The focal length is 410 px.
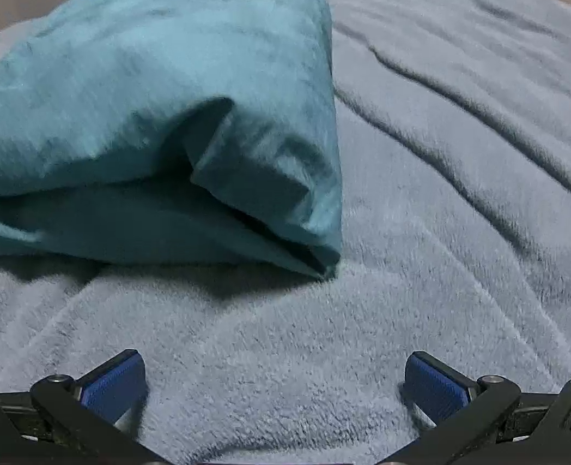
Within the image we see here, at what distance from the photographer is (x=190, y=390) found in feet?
0.50

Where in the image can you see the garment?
(142, 122)

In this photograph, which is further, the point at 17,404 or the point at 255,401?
the point at 255,401

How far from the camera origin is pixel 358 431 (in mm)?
139

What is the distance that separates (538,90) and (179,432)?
17.88 inches

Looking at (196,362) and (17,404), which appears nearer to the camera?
(17,404)

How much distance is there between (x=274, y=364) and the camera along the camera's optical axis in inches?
6.27

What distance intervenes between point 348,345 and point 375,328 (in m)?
0.01

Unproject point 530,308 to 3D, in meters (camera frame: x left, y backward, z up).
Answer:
(-0.126, -0.177, -0.037)

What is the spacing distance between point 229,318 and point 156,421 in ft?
0.19

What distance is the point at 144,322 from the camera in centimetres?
17.7

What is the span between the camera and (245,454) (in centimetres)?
13.6

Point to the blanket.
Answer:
(517, 177)

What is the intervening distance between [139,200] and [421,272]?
0.14 m

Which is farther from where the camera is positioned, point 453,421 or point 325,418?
point 325,418

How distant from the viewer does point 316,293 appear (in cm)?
18.6

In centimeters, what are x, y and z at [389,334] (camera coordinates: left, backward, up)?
(-4.6, -17.0, -4.4)

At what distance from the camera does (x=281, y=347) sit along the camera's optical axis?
16.5 cm

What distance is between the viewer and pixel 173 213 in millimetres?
182
